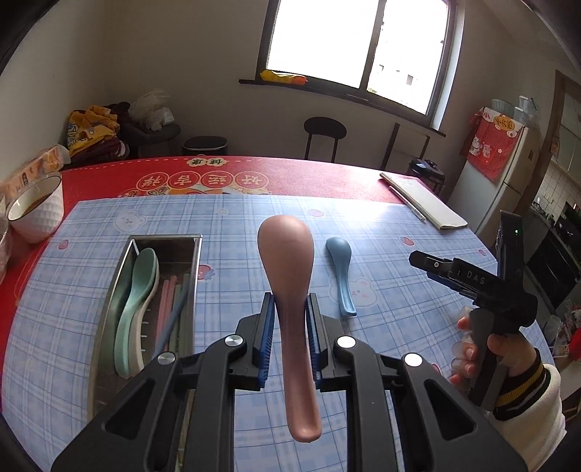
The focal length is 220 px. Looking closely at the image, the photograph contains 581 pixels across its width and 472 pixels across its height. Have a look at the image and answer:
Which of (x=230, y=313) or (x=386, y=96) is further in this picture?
(x=386, y=96)

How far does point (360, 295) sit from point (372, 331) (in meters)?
0.052

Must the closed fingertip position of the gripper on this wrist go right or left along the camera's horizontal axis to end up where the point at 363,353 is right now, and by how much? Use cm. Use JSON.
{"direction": "right", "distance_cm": 2.7}

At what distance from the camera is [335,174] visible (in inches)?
21.61

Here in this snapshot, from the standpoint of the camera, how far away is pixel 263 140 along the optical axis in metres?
1.177

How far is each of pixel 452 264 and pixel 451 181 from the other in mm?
2100

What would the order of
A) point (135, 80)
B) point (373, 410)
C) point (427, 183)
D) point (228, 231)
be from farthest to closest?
1. point (427, 183)
2. point (135, 80)
3. point (228, 231)
4. point (373, 410)

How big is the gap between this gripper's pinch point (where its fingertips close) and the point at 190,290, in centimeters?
10.5

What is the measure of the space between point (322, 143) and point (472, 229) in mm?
1363

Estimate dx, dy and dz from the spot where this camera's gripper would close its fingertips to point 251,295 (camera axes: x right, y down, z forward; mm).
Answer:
(-42, 25, 111)

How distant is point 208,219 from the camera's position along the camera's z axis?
33.0 centimetres

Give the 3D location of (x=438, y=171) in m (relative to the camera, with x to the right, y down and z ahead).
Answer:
(0.962, -0.451, 1.148)

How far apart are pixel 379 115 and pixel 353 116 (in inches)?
7.60

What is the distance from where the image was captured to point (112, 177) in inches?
15.42

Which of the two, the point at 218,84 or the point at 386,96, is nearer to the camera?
the point at 218,84

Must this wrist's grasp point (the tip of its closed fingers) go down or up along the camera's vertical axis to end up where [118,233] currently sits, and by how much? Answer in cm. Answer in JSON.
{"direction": "up", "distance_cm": 4.7}

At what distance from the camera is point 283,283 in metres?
0.119

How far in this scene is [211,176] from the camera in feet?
1.448

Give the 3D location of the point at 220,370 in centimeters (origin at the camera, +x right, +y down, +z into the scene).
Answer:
(-2.2, 4.2, 6.2)

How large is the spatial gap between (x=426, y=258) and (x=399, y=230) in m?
0.211

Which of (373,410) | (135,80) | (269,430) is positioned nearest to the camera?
(373,410)

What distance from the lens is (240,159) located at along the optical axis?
0.530 meters

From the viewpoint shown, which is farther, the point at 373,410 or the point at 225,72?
the point at 225,72

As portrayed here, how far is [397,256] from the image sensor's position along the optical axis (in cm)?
33.8

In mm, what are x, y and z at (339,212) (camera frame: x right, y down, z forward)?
(95, -54, 408)

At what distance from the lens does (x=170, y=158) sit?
0.495m

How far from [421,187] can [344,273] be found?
20.73 inches
